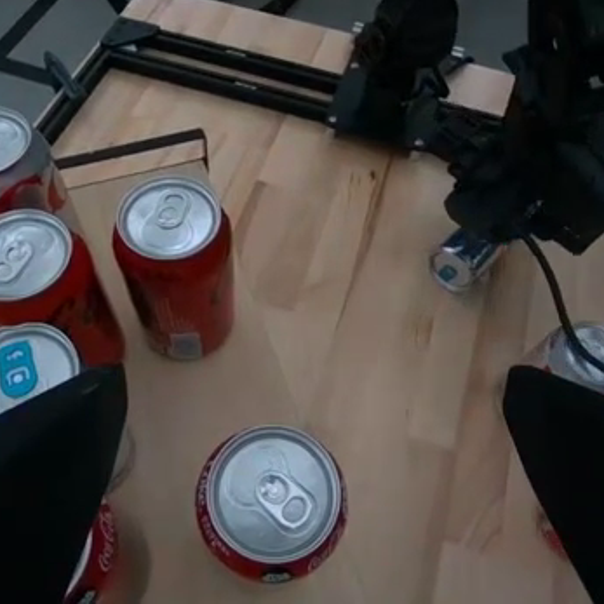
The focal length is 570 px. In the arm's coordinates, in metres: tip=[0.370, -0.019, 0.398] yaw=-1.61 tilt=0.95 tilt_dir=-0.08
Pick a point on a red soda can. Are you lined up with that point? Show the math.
Red soda can: pixel (272, 491)
Spot straight below the gripper: (275, 537)
Error right in the picture ~ -0.002 m
Error up in the picture ~ 0.017 m
Picture right, in the arm's axes = (cos(yaw), sin(yaw)) = (cos(-1.61), sin(-1.61)) = (-0.039, -0.999)
Picture up, in the arm's axes = (-sin(yaw), cos(yaw)) = (0.999, -0.039)
Move = error right * picture right + error up * picture up = -0.002 * (-0.039, -0.999) + 0.017 * (0.999, -0.039) = (0.017, 0.001) m
Goal = tip + move = (0.370, -0.019) + (0.017, 0.001) = (0.387, -0.018) m
Length of the move = sqrt(0.017**2 + 0.001**2) = 0.017 m
Lined up (within 0.02 m)? 0.017 < 0.02, so yes
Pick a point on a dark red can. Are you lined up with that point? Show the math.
Dark red can: pixel (94, 571)
Spot straight below the gripper: (275, 537)
Error right in the picture ~ -0.070 m
Error up in the picture ~ -0.012 m
Picture right, in the arm's axes = (cos(yaw), sin(yaw)) = (cos(-1.61), sin(-1.61)) = (-0.039, -0.999)
Picture up, in the arm's axes = (-sin(yaw), cos(yaw)) = (0.999, -0.039)
Move = error right * picture right + error up * picture up = -0.070 * (-0.039, -0.999) + (-0.012) * (0.999, -0.039) = (-0.009, 0.070) m
Goal = tip + move = (0.370, -0.019) + (-0.009, 0.070) = (0.361, 0.051) m
Length of the move = sqrt((-0.009)**2 + 0.070**2) = 0.071 m
Lined up (within 0.02 m)? 0.071 >= 0.02, so no
